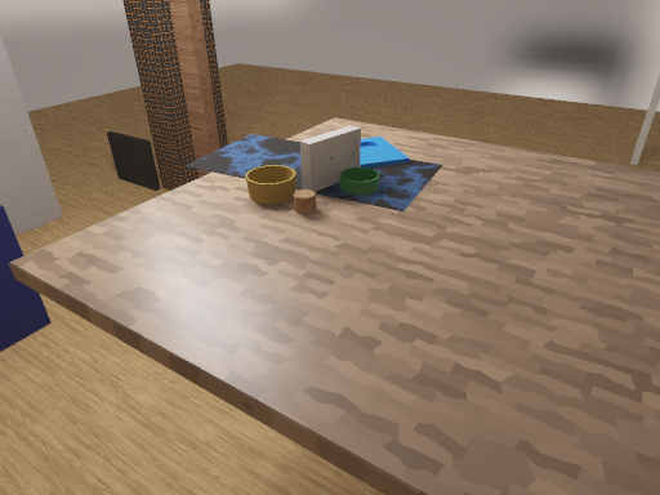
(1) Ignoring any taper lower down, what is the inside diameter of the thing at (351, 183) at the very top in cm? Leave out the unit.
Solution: 6.5
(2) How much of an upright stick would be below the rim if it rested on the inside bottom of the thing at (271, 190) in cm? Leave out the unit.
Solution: 3.3
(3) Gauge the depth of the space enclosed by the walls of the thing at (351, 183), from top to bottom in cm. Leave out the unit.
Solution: 2.1
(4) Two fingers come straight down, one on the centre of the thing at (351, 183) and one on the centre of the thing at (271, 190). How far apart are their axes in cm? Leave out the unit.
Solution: 15.7
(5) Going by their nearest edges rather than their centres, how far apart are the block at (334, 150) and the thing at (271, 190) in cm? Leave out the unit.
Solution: 1.2
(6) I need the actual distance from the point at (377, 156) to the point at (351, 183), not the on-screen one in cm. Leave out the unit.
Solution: 17.0
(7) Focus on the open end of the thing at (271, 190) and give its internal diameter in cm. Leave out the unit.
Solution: 7.9
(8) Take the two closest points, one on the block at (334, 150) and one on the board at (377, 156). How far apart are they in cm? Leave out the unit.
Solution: 1.9
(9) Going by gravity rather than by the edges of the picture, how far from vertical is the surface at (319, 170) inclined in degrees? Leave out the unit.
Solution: 0
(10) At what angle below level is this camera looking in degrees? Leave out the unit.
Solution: 31
